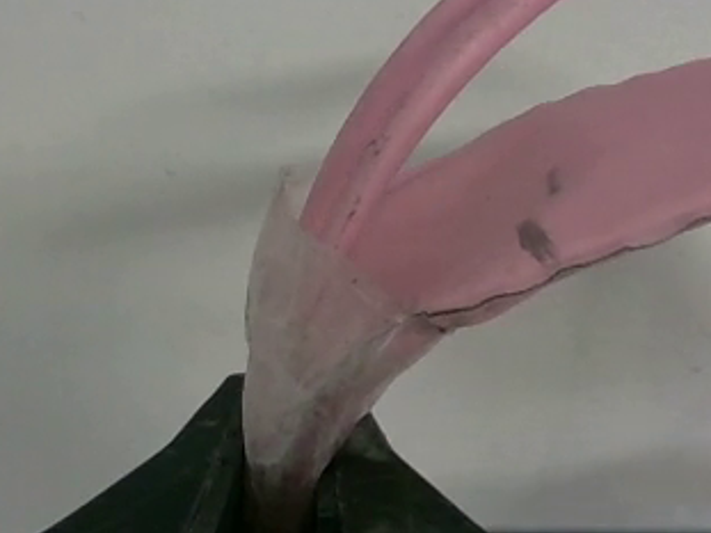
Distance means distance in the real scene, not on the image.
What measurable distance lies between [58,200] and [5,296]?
0.042 metres

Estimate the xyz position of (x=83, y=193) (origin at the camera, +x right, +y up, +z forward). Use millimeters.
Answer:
(-102, 27, 328)

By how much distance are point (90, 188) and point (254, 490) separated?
0.247 metres

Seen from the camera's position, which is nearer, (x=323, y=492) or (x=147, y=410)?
(x=323, y=492)

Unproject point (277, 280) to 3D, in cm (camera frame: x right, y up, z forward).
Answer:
(-1.0, -0.2, 11.0)

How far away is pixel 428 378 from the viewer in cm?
32.6

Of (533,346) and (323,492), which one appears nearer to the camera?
(323,492)

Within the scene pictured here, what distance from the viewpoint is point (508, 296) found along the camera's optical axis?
0.100 m

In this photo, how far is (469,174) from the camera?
108 mm

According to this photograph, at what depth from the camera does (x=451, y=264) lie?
3.99 inches

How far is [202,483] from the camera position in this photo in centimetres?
9.6

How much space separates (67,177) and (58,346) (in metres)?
0.063

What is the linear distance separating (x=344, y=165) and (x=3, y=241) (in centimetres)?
25.5

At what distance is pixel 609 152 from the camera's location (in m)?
0.105

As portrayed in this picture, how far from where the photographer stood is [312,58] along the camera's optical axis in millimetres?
322

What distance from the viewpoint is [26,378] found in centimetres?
33.3

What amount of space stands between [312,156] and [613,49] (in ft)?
0.367

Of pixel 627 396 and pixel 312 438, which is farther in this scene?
pixel 627 396

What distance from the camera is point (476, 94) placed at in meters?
0.320

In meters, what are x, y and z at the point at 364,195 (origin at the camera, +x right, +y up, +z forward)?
(0.001, 0.009, 0.109)

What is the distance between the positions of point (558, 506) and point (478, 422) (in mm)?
42
